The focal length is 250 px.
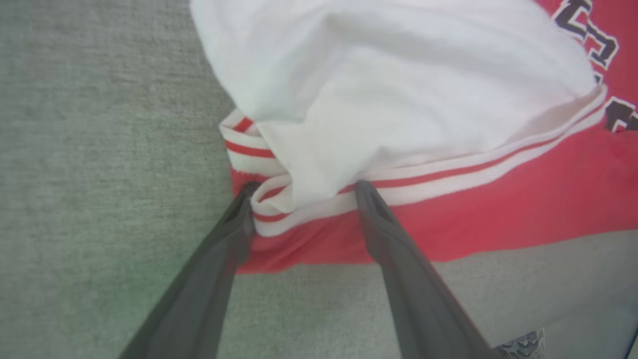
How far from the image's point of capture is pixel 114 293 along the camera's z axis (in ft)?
0.287

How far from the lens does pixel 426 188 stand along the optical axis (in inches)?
4.60

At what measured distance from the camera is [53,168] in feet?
0.250

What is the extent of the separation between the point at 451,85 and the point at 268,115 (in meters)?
0.084

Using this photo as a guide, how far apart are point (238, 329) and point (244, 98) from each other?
3.83 inches

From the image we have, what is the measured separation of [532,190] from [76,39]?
0.722ft

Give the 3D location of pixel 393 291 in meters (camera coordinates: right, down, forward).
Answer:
(0.022, 0.035, 0.070)

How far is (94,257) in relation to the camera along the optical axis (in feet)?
0.274

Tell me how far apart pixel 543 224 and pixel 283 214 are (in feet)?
0.559

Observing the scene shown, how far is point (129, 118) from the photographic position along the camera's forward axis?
80 millimetres

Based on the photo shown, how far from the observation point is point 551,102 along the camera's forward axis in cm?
12.8

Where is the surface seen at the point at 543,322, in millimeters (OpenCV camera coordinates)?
(175, 118, 179)

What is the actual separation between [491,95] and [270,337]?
0.155 meters

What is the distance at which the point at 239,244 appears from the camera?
7.8 centimetres

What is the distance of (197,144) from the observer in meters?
0.088

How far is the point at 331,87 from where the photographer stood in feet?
0.323

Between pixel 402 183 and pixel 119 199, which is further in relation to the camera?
pixel 402 183

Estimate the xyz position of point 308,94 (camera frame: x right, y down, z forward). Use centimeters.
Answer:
(-0.4, -2.9, 9.5)

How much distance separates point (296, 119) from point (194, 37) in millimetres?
45

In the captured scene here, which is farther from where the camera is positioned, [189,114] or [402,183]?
[402,183]
